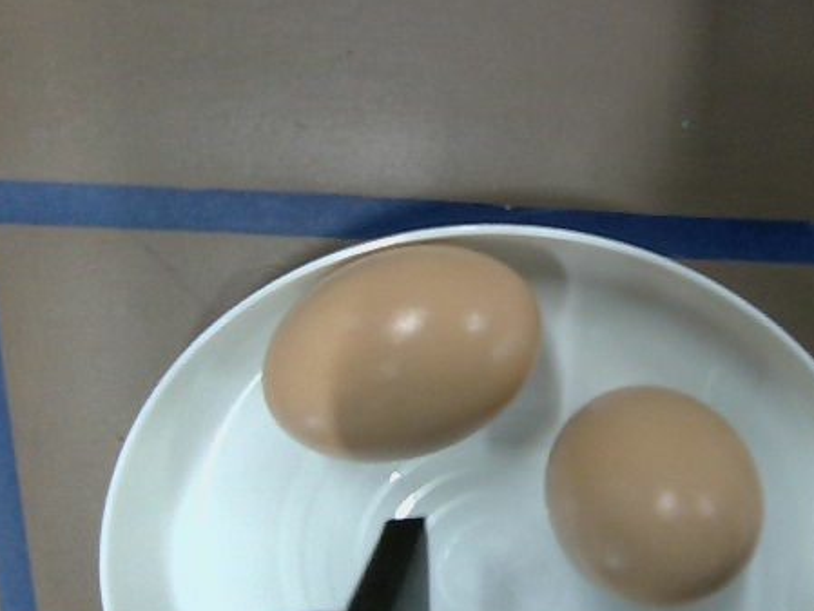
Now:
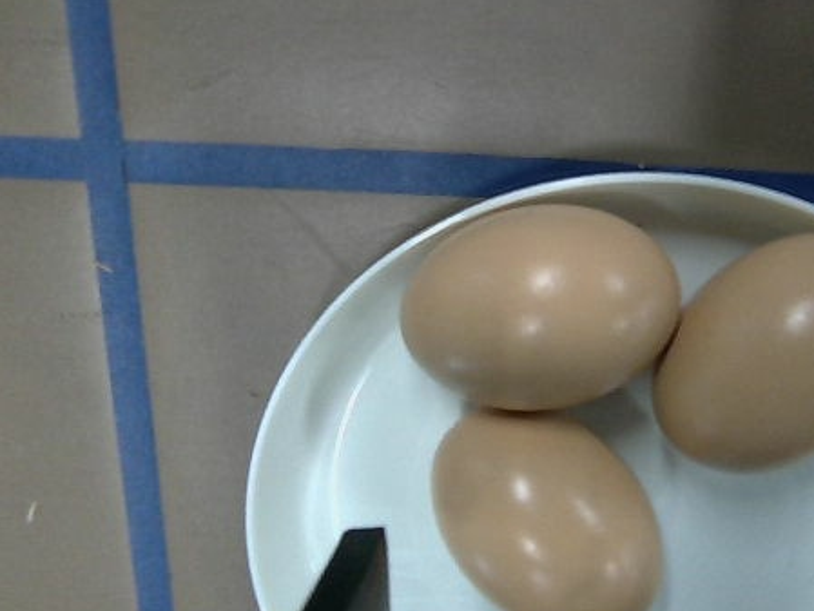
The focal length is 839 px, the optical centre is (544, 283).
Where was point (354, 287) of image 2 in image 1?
[209, 332]
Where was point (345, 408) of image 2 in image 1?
[210, 454]
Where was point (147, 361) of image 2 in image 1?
[9, 405]
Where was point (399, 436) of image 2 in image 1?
[268, 481]
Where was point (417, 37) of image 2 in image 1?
[278, 77]
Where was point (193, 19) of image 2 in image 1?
[46, 57]
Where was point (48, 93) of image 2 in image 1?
out of view
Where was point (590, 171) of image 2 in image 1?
[458, 213]
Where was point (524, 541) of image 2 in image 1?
hidden
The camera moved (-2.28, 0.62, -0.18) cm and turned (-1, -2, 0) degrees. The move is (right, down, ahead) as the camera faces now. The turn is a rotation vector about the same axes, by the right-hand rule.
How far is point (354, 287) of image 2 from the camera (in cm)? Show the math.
Same point in image 1: (209, 332)
Lens distortion: small
Corrected for the turn = (209, 332) rotated by (1, 2, 0) degrees = (243, 317)
Shift in x = 243 - 354 = -111 px
Pixels from centre = 243 - 544 = -301 px
Depth = (focal length * move right - pixels from centre * move ahead) / shift = (839 * (-2.28) - (-301) * (-0.18)) / (-111) = (-1912.92 - 54.18) / (-111) = -1967.1 / (-111) = 17.7 cm
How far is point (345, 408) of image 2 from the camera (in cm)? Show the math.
Same point in image 1: (210, 454)
Lens distortion: small
Corrected for the turn = (210, 454) rotated by (1, 2, 0) degrees = (245, 437)
Shift in x = 245 - 345 = -100 px
Pixels from centre = 245 - 544 = -299 px
Depth = (focal length * move right - pixels from centre * move ahead) / shift = (839 * (-2.28) - (-299) * (-0.18)) / (-100) = (-1912.92 - 53.82) / (-100) = -1966.74 / (-100) = 19.7 cm
